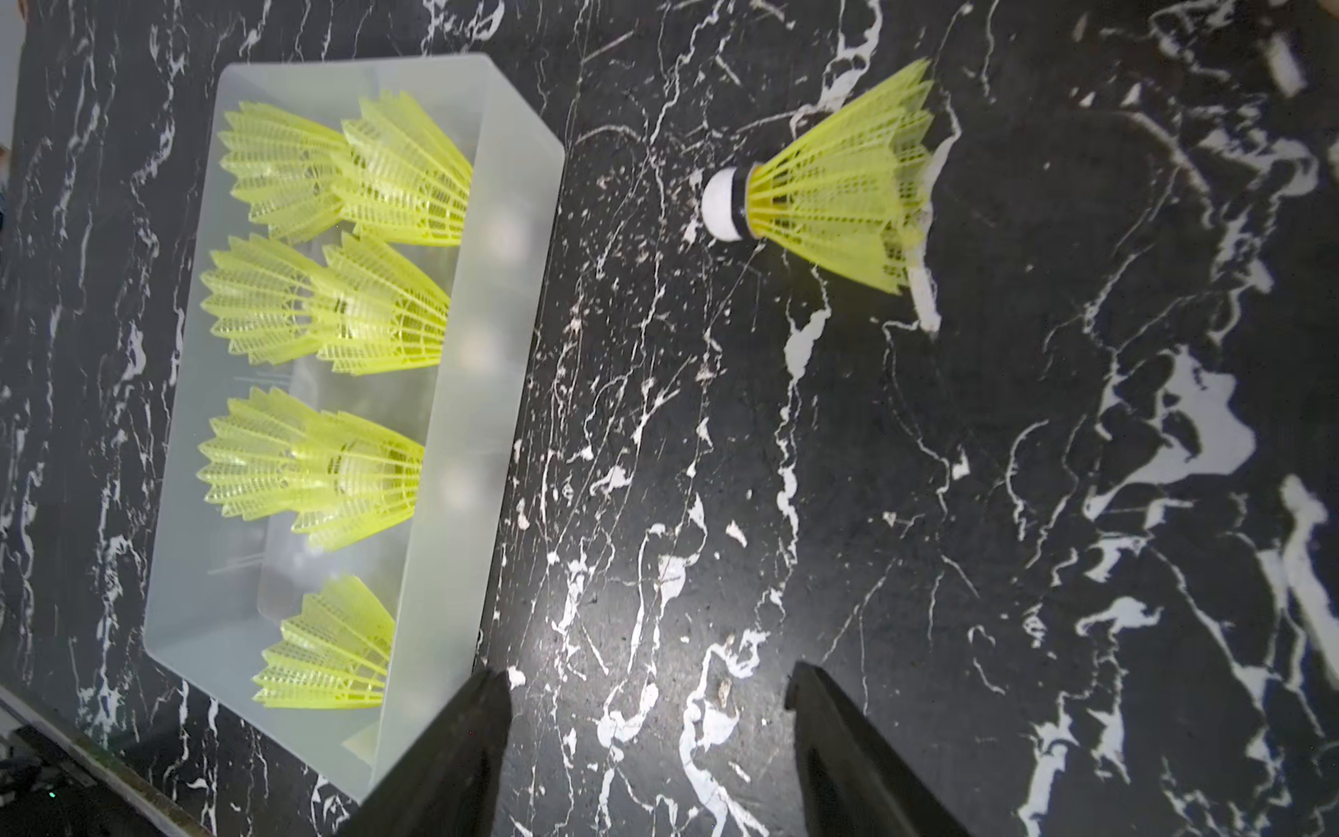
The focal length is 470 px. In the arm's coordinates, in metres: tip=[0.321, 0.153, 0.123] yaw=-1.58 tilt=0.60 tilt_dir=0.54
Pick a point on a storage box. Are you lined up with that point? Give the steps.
Storage box: pixel (481, 406)
Going straight down, the gripper lands at: (740, 563)
Gap right in the picture ≈ -0.112 m
Gap up in the picture ≈ 0.062 m
Picture right, in the arm's axes = (cos(yaw), sin(yaw)) = (cos(-1.58), sin(-1.58)) = (-0.009, -1.000)
Picture up, in the arm's axes = (-sin(yaw), cos(yaw)) = (1.000, -0.009)
Move = gap right * picture right + gap up * picture up = -0.112 * (-0.009, -1.000) + 0.062 * (1.000, -0.009) = (0.063, 0.111) m
New position = tip + move = (0.321, 0.153) + (0.063, 0.111) = (0.384, 0.264) m
Length of the move = sqrt(0.063^2 + 0.111^2) = 0.128 m
Lined up (within 0.02 m)? 0.128 >= 0.02, so no
